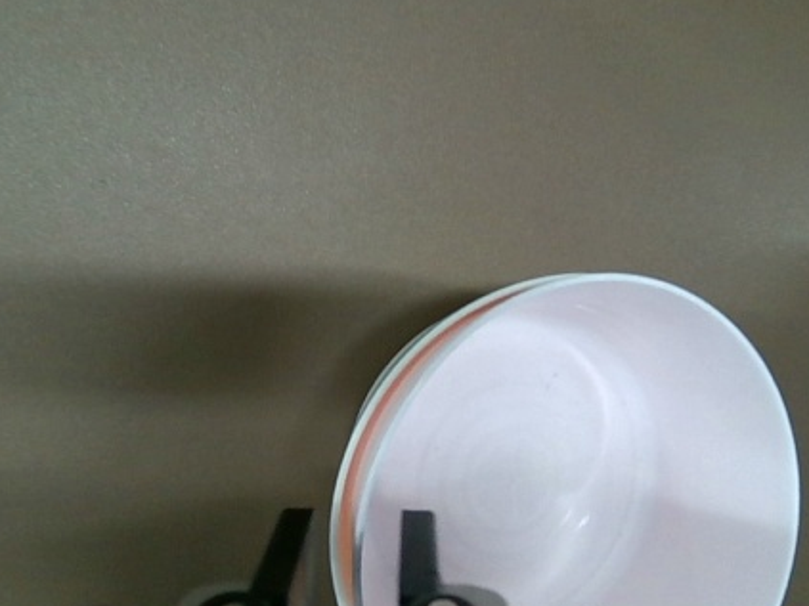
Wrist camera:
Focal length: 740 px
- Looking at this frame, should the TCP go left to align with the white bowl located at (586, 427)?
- No
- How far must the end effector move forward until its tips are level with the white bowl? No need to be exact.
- 5 cm or so.
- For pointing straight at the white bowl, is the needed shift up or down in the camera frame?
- Up, toward the white bowl.
